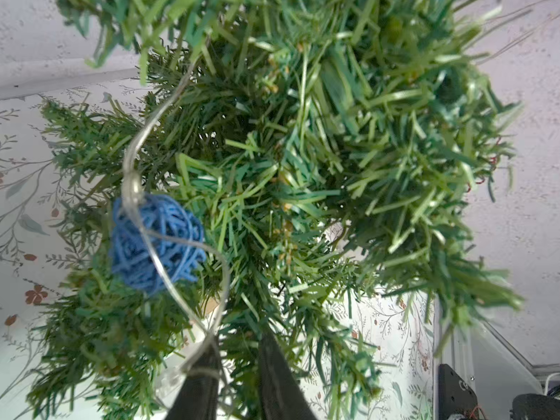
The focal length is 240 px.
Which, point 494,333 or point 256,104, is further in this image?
point 494,333

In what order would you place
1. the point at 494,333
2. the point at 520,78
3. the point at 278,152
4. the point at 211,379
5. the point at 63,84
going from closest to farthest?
the point at 211,379 → the point at 278,152 → the point at 63,84 → the point at 520,78 → the point at 494,333

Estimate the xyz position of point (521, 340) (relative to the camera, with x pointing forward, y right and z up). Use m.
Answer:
(0.611, 0.519, -0.267)

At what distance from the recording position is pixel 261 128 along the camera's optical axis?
91 mm

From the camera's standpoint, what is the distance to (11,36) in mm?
247

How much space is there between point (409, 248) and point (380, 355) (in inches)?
14.14

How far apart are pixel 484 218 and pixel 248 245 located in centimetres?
58.2

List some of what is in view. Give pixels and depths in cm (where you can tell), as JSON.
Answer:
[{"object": "tree", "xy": [289, 163], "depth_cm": 9.0}, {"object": "string light", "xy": [134, 184]}]

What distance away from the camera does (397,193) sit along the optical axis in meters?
0.089

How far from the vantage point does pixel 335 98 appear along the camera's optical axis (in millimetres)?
81

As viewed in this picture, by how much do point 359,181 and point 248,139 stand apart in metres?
0.044

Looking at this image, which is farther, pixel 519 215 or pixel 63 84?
pixel 519 215

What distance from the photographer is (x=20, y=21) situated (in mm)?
245

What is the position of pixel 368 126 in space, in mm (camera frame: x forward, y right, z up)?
(85, 29, 26)

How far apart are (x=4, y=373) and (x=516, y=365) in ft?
2.794

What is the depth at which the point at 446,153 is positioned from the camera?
0.087m

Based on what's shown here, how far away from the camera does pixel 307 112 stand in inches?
3.23

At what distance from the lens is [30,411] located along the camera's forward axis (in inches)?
6.16
